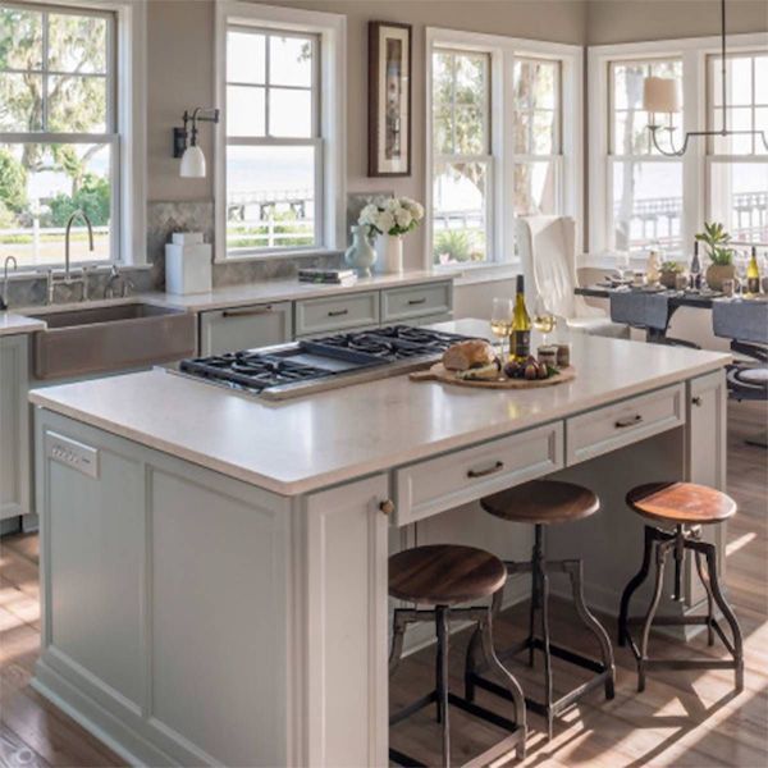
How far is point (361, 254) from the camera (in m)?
6.496
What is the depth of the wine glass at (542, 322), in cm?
354.9
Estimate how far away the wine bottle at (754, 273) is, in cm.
614.1
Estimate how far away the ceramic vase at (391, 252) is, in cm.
662.1
